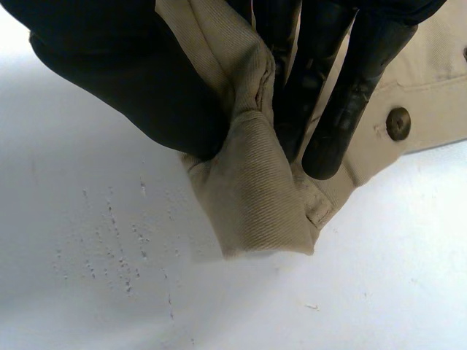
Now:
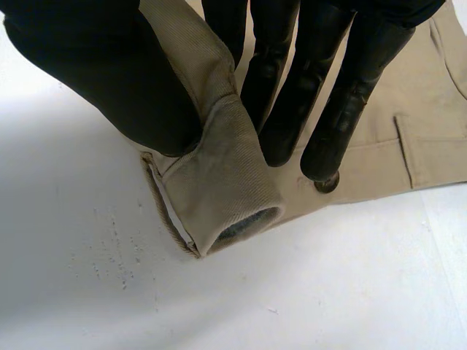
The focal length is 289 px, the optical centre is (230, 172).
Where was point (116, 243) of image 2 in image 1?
[114, 234]
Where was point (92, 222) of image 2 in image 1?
[81, 207]
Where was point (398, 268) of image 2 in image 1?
[450, 249]
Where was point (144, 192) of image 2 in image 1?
[146, 168]
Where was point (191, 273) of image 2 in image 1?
[212, 267]
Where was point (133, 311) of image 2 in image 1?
[141, 319]
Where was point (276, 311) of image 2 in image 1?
[316, 308]
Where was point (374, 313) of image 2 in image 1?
[427, 303]
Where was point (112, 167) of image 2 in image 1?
[104, 137]
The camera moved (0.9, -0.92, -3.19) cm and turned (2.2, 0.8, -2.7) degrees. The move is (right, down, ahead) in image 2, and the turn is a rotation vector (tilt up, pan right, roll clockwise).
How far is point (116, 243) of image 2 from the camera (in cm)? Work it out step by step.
In image 1: (114, 234)
Lens distortion: small
Corrected for the turn = (114, 234) rotated by (-2.2, -0.8, 2.7) degrees = (105, 240)
Shift in x = 105 - 116 = -11 px
Pixels from centre = 105 - 230 = -125 px
Depth = (focal length * move right - pixels from centre * move ahead) / shift = (289 * 0.9 - (-125) * (-3.19)) / (-11) = (260.1 - 398.75) / (-11) = -138.65 / (-11) = 12.6 cm
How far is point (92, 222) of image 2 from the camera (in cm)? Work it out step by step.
In image 1: (81, 207)
Lens distortion: small
Corrected for the turn = (81, 207) rotated by (-2.2, -0.8, 2.7) degrees = (73, 211)
Shift in x = 73 - 92 = -19 px
Pixels from centre = 73 - 230 = -157 px
Depth = (focal length * move right - pixels from centre * move ahead) / shift = (289 * 0.9 - (-157) * (-3.19)) / (-19) = (260.1 - 500.83) / (-19) = -240.73 / (-19) = 12.7 cm
